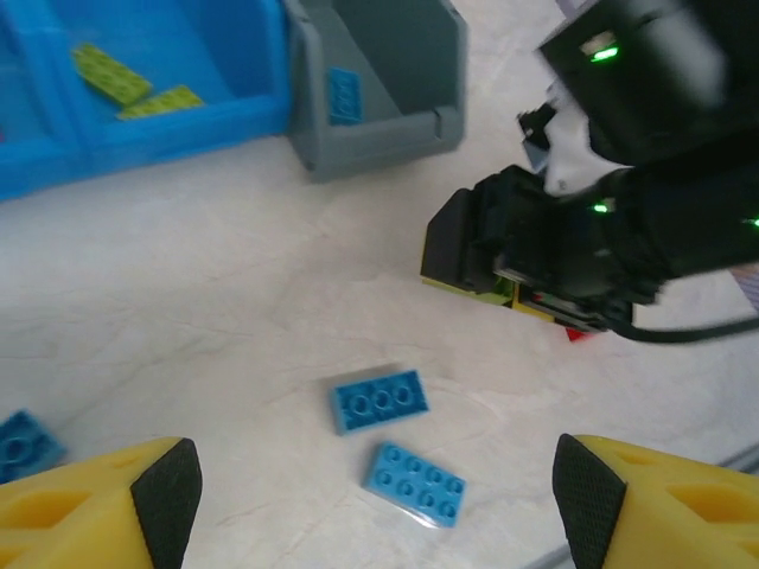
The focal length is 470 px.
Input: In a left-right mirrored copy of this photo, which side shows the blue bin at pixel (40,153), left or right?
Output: right
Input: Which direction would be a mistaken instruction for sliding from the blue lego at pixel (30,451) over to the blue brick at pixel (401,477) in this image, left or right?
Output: left
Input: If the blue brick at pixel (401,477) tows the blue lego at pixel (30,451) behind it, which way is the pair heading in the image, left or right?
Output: right
